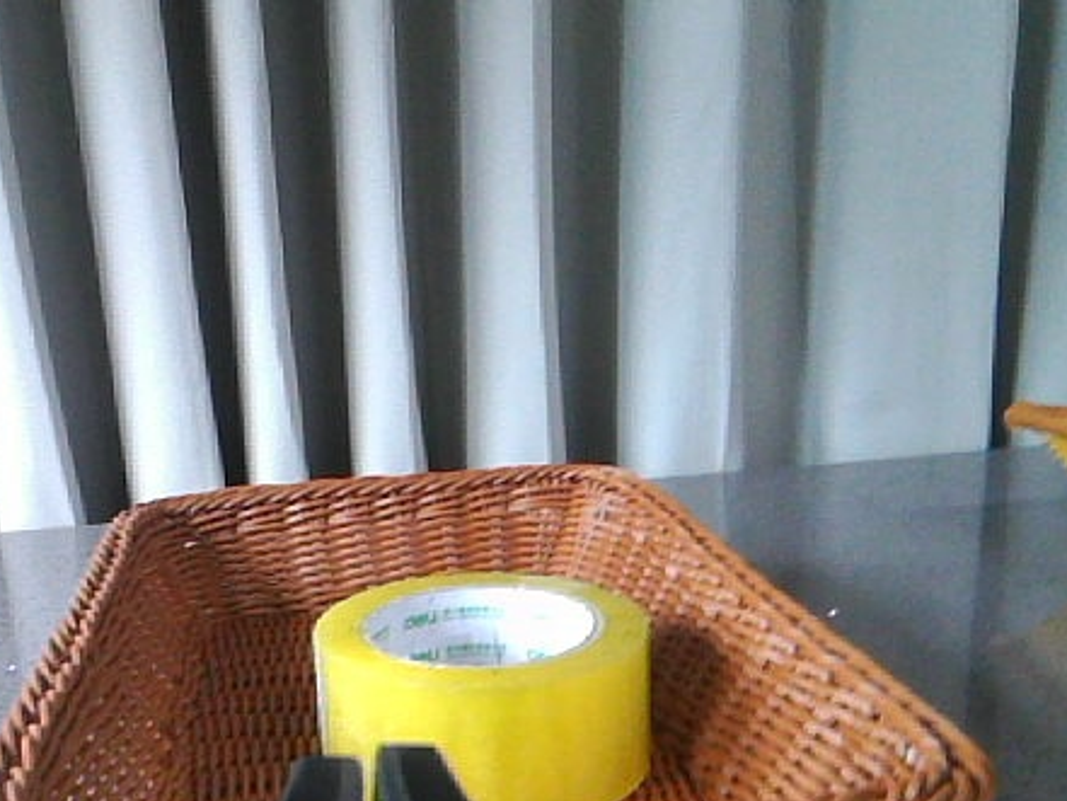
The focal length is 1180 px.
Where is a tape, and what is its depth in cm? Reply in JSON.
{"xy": [511, 671], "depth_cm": 35.0}
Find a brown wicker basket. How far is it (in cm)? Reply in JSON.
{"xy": [129, 780], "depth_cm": 37.2}
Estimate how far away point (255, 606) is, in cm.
56.5
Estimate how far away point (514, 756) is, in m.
0.345
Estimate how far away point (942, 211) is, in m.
0.761
